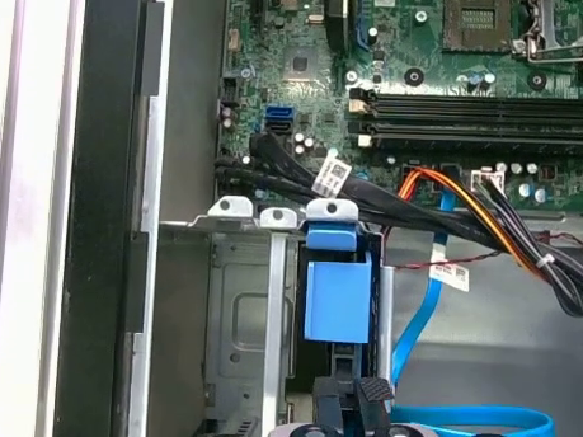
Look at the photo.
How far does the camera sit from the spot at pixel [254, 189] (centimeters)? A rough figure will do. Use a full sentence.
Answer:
From the lens, the spot at pixel [254, 189] is about 31 centimeters away.
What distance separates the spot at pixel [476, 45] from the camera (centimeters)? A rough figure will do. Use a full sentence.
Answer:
The camera is separated from the spot at pixel [476, 45] by 30 centimeters.
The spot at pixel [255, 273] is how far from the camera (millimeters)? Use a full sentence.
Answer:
From where the picture was taken, the spot at pixel [255, 273] is about 325 millimeters away.
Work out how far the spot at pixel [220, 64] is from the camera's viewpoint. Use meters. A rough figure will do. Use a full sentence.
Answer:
The z-distance from the camera to the spot at pixel [220, 64] is 0.31 meters.
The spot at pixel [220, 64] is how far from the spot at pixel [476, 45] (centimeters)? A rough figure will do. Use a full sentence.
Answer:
The straight-line distance between the spot at pixel [476, 45] and the spot at pixel [220, 64] is 16 centimeters.
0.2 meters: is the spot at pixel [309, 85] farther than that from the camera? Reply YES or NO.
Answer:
YES.
